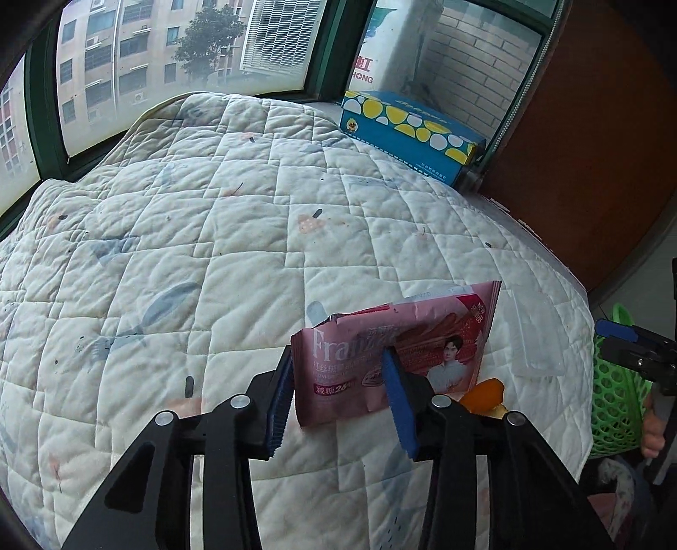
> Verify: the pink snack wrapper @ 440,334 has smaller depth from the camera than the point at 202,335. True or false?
True
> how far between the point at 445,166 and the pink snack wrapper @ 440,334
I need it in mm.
About 303 millimeters, straight-line.
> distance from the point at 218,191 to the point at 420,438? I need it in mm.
262 millimeters or so.
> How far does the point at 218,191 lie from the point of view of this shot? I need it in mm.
I'd estimate 231 millimeters.
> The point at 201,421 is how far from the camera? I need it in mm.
I'd estimate 70 millimeters.
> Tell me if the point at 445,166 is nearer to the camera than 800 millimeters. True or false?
True
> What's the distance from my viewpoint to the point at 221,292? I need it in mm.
Close to 168 millimeters.
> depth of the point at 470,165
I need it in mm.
Roughly 345 millimeters from the viewpoint.
